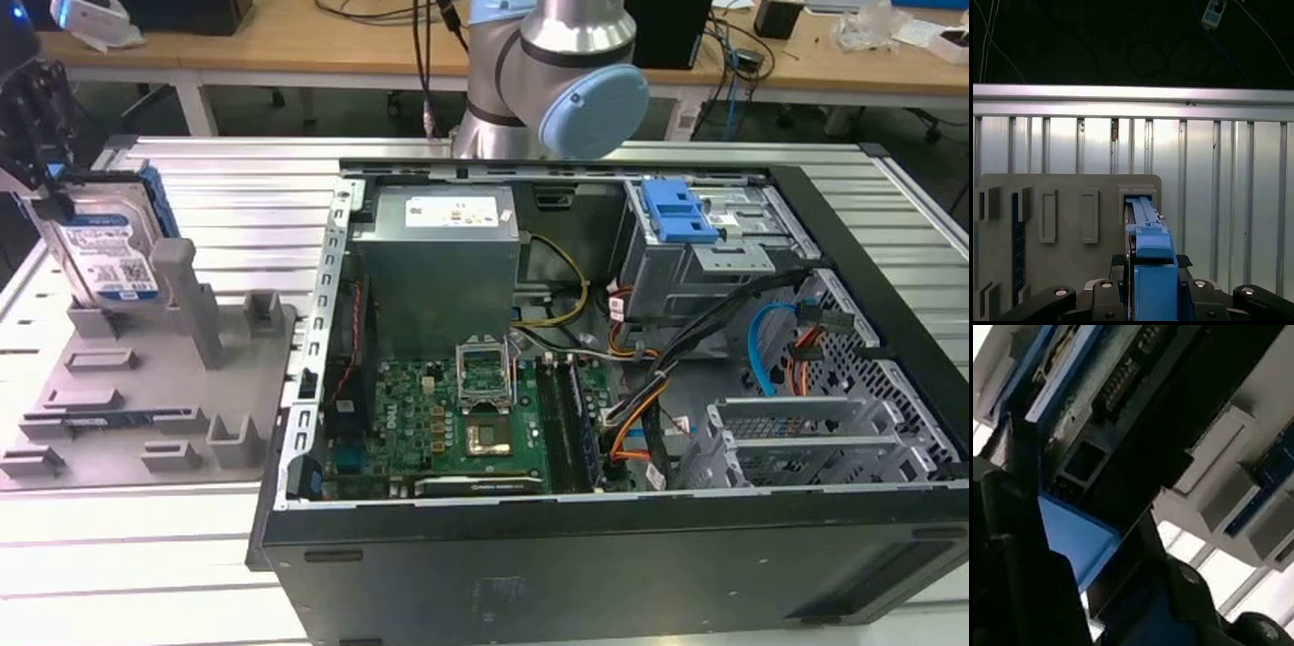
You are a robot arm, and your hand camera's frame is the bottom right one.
Input: Determine whether the spot at (1223,341) is located at a distance greater than 20 cm from the camera. Answer yes or no.
Output: No.
Input: Find the distance between the spot at (1104,330) and the camera. Answer in a sentence.
Output: The distance from the camera to the spot at (1104,330) is 14.5 cm.
Input: Please report the distance between the lens and the spot at (989,353). Answer in a sentence.
Output: The camera is separated from the spot at (989,353) by 28.2 cm.
